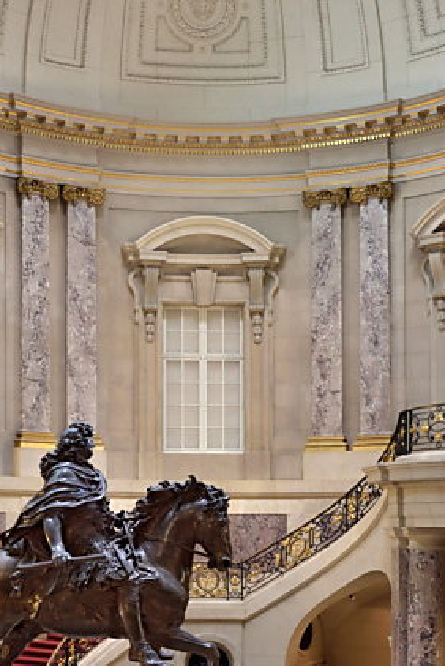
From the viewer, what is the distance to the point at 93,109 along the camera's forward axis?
24.6 metres

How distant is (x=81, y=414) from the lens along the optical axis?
23.6 m

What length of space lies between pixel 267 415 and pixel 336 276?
9.30 ft

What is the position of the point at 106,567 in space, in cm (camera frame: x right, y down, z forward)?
(-97, 195, 1108)

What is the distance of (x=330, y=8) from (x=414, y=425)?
967cm

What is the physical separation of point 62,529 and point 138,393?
44.1 ft

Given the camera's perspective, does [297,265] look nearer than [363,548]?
No

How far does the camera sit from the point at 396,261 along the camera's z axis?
2379 cm

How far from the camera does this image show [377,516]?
62.4ft

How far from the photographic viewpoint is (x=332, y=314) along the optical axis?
24.1m

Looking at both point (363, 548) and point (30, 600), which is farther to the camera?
point (363, 548)

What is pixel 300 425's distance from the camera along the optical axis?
2434 cm

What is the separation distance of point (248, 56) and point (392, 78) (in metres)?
2.87

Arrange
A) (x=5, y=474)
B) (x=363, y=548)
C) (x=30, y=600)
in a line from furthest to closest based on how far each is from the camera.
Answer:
1. (x=5, y=474)
2. (x=363, y=548)
3. (x=30, y=600)

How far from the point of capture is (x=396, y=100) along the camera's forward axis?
2377 cm

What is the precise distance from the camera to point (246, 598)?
19927 mm

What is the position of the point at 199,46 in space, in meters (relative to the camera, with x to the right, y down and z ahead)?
(-0.43, -5.41, 25.29)

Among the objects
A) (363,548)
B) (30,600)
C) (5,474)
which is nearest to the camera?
(30,600)

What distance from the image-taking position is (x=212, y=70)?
25302mm

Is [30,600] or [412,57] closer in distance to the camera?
[30,600]

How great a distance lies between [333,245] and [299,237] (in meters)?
0.83

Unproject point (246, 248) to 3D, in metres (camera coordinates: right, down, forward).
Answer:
(0.45, -1.56, 24.72)

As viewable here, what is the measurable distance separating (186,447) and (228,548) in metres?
13.2
